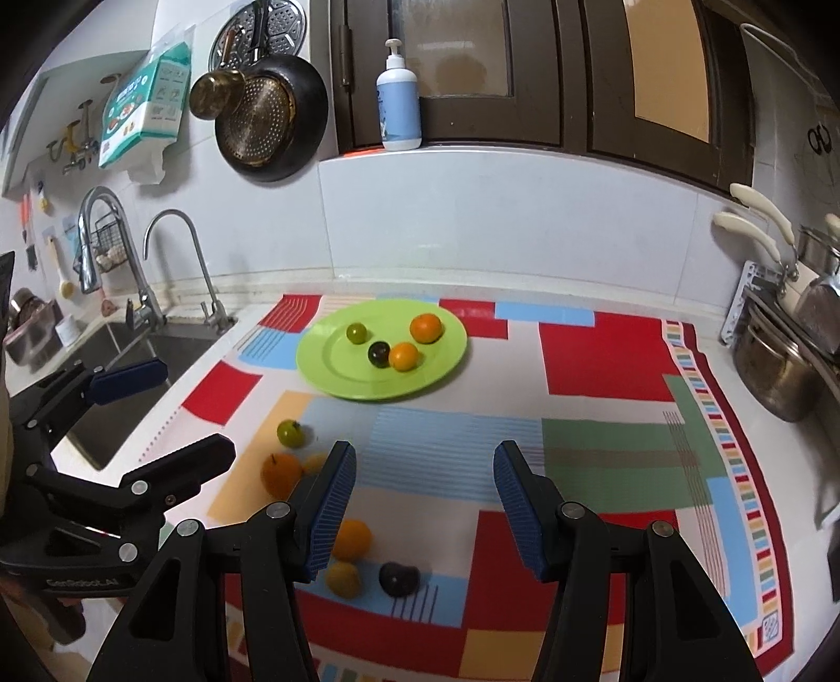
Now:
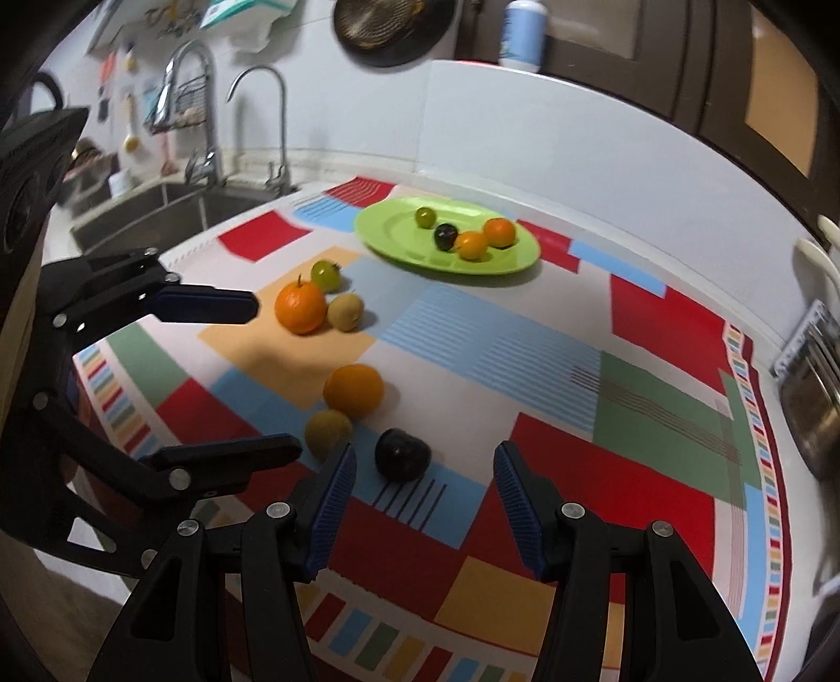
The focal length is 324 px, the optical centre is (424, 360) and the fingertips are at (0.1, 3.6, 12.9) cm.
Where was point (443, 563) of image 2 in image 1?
[452, 642]
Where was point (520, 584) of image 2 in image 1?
[516, 638]
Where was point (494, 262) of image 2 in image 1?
[428, 364]
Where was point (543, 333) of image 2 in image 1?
[488, 425]
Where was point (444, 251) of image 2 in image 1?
[382, 367]
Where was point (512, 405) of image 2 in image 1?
[474, 507]
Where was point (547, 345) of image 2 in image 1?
[493, 436]
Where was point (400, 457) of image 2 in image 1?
[398, 582]
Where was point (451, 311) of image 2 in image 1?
[404, 434]
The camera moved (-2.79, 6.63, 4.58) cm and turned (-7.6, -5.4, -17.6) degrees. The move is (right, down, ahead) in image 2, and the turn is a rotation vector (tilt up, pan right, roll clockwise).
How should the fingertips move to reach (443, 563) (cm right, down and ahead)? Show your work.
In image 1: (452, 642)
Lens distortion: too large to triangulate
Depth by eye ~ 13.1 cm
Right of the camera ~ 0.9 cm
Down from the camera ~ 9.6 cm
Offset = (right, down, depth) - fingertips = (0.9, 9.6, 13.1) - (0.1, 3.6, 12.9) = (0.8, 6.0, 0.2) cm
Between the fingers? no
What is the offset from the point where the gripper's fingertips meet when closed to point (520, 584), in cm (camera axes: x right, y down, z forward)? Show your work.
In image 1: (516, 638)
Lens distortion: too large to triangulate
Depth by eye ~ 12.5 cm
Right of the camera ~ 4.7 cm
Down from the camera ~ 10.9 cm
Offset = (right, down, depth) - fingertips = (4.7, 10.9, 12.5) - (0.1, 3.6, 12.9) = (4.6, 7.3, -0.4) cm
Between the fingers? no
